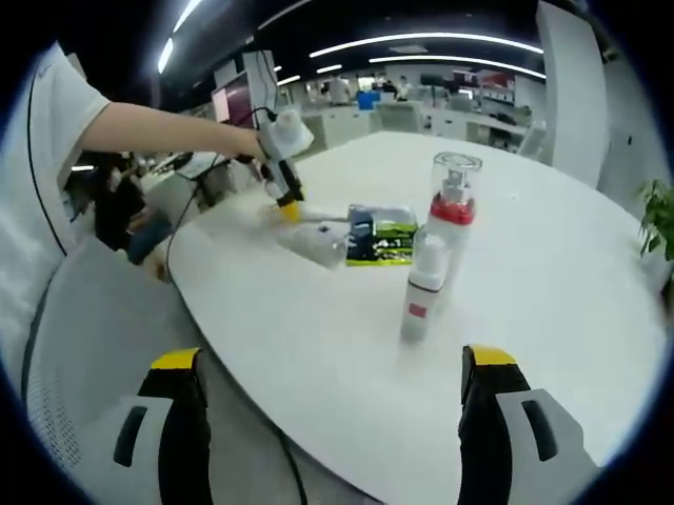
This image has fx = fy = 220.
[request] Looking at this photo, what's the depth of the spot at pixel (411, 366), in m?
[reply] 0.189m.
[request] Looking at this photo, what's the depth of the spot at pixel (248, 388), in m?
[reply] 0.191m.
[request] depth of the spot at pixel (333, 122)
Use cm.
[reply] 261.7cm.
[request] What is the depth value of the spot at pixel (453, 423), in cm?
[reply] 13.3cm.
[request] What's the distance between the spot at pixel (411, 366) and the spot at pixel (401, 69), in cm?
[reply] 572.5cm.
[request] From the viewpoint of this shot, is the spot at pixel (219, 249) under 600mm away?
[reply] Yes.
